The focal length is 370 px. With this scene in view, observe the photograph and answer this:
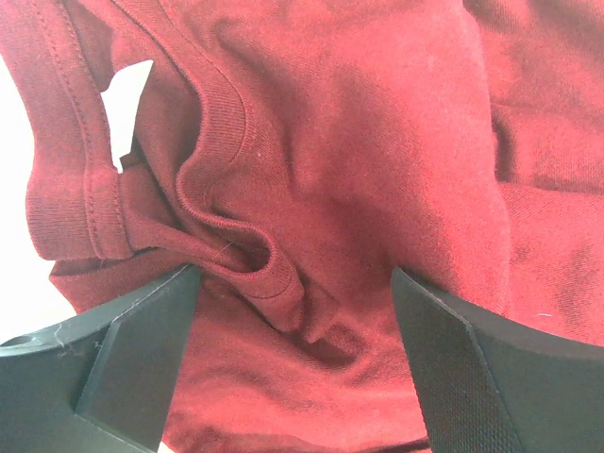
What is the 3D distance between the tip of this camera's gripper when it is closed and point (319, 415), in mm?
65

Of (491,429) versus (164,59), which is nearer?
(491,429)

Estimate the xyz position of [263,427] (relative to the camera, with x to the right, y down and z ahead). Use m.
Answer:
(-0.014, 0.087, 0.162)

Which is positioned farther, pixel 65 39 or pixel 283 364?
pixel 283 364

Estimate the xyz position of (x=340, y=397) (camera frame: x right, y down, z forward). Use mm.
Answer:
(19, 70, 155)

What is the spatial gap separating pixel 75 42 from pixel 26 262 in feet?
0.275

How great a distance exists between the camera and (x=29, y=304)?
0.469 ft

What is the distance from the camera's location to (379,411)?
166 millimetres

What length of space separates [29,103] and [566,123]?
194mm

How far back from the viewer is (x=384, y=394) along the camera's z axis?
0.503ft

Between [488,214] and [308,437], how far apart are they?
0.125 meters

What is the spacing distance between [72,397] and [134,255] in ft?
0.197

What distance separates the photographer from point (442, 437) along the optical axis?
99mm

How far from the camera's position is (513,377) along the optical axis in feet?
0.217

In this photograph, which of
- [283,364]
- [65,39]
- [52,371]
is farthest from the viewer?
[283,364]

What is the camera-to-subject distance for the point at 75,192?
107 mm

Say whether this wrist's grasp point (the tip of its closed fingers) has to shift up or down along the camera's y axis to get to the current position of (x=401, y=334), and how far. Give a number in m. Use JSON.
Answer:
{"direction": "down", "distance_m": 0.020}

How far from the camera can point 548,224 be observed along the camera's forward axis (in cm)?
15.3

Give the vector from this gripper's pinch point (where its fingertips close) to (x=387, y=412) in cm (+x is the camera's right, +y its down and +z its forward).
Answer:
(4.4, 6.5, 1.8)

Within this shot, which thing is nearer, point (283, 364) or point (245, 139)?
point (245, 139)

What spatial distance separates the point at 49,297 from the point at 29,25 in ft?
0.317

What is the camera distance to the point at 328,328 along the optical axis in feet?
0.471

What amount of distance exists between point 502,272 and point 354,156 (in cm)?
6.2

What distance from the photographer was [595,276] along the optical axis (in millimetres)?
155

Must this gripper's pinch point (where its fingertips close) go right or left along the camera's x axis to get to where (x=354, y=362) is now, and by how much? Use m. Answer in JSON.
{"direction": "right", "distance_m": 0.025}

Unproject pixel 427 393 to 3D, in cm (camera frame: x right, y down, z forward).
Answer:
(4.0, 4.8, 10.9)

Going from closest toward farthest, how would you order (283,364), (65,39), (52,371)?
(52,371) < (65,39) < (283,364)
